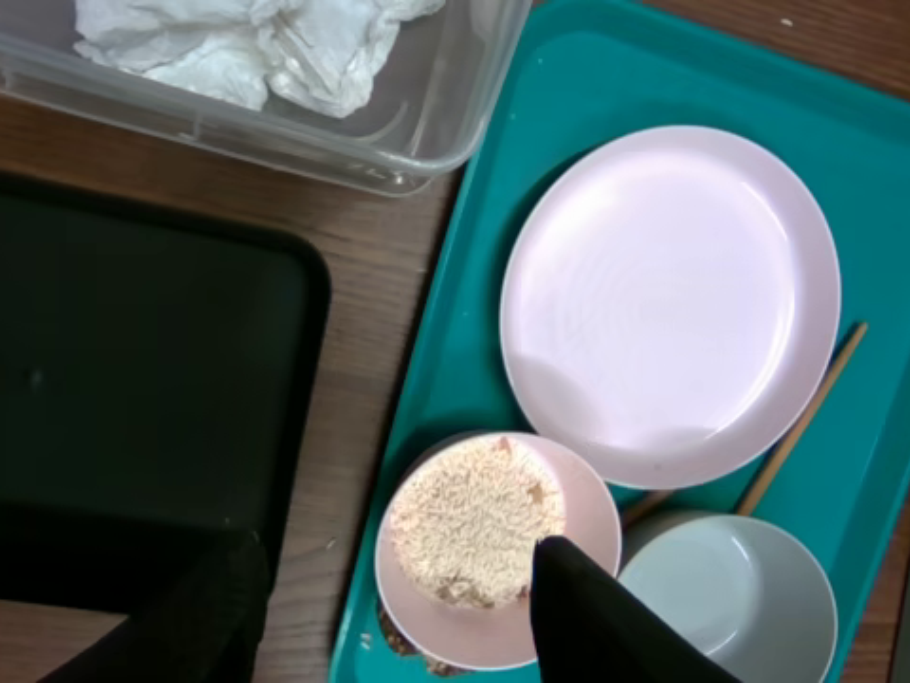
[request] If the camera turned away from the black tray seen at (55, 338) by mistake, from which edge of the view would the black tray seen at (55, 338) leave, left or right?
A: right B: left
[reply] B: left
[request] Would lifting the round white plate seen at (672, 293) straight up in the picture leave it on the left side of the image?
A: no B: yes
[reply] A: no
